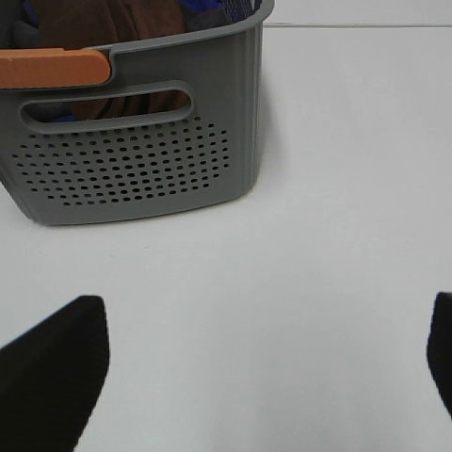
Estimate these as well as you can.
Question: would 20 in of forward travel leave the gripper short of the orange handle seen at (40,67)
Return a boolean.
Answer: False

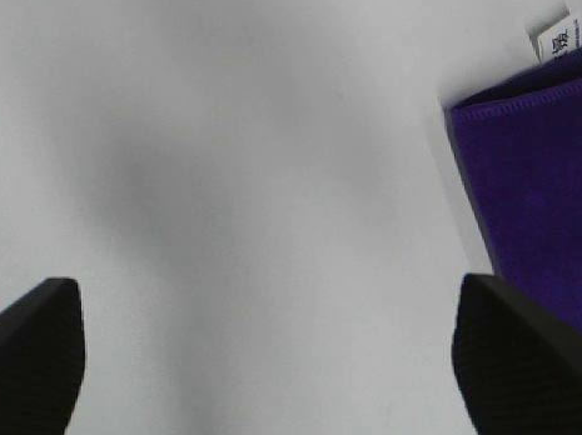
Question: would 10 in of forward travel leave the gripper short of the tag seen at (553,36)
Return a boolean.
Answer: False

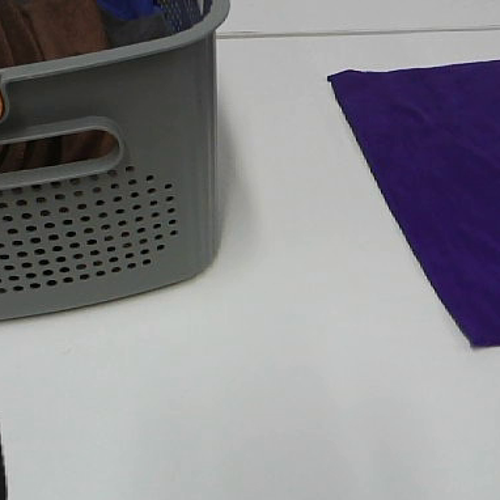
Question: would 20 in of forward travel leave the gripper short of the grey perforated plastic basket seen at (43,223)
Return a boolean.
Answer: False

